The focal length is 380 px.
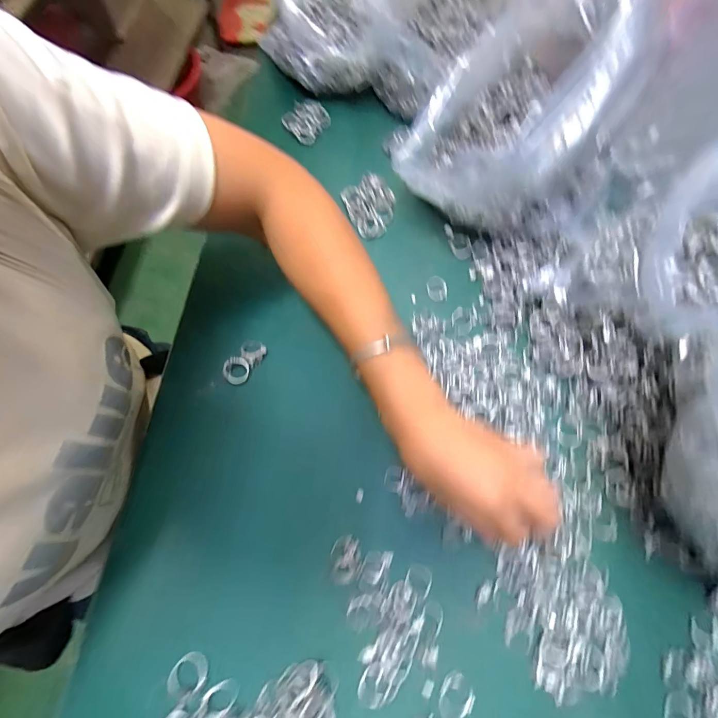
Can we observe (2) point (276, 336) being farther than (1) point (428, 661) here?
Yes

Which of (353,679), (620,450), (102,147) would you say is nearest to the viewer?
(102,147)

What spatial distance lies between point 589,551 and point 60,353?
1.300 feet

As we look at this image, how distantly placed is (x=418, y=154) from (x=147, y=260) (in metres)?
1.107

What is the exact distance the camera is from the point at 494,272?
0.391 metres

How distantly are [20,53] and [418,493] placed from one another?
0.355 metres

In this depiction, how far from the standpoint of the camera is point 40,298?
19.0cm

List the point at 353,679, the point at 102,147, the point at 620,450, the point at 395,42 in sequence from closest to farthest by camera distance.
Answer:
1. the point at 102,147
2. the point at 353,679
3. the point at 620,450
4. the point at 395,42

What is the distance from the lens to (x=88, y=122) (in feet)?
0.632

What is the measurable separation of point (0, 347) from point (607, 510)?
0.432 m

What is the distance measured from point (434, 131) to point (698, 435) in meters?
0.325

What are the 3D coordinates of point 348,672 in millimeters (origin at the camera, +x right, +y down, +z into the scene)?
(-7, 229, 273)

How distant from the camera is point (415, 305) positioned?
388mm

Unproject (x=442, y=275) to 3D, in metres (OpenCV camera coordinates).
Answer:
(0.089, -0.088, 0.398)

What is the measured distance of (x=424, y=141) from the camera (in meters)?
0.364

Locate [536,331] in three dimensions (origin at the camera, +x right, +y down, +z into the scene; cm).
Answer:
(17.0, -2.6, 36.0)

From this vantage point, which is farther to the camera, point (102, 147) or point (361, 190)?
point (361, 190)

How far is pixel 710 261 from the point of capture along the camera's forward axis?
284 millimetres

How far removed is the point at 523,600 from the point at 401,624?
0.317 ft

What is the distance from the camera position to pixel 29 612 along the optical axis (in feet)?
1.122

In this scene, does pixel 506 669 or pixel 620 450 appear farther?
pixel 620 450

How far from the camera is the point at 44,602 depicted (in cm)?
34.5

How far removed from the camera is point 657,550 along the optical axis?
311 mm
